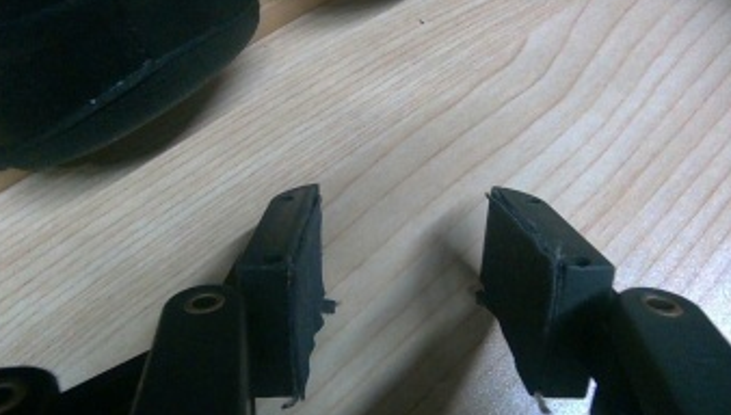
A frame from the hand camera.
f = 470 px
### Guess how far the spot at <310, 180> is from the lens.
121 millimetres.

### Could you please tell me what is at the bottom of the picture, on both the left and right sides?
The black fingers of a gripper.

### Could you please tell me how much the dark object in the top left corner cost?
I'm sorry, but its price can't be told from the photo.

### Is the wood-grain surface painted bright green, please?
No, the surface is a pale, light wood colour.

